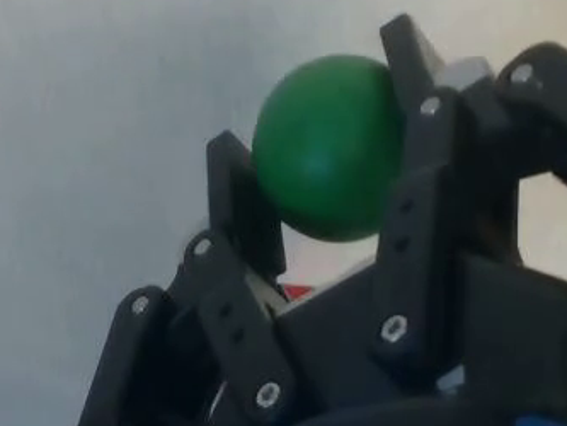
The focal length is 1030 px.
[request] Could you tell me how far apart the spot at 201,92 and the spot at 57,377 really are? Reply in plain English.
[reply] The straight-line distance between the spot at 201,92 and the spot at 57,377 is 15.2 centimetres.
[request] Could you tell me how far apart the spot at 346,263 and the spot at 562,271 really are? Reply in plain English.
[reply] The straight-line distance between the spot at 346,263 and the spot at 562,271 is 7.9 centimetres.
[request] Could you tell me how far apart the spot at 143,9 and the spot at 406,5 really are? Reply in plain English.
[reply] The straight-line distance between the spot at 143,9 and the spot at 406,5 is 8.2 centimetres.
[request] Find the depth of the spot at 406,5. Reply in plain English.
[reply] The spot at 406,5 has a depth from the camera of 32.9 centimetres.
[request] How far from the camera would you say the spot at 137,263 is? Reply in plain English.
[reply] In camera coordinates, the spot at 137,263 has a depth of 39.1 centimetres.
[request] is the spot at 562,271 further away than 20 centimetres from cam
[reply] yes
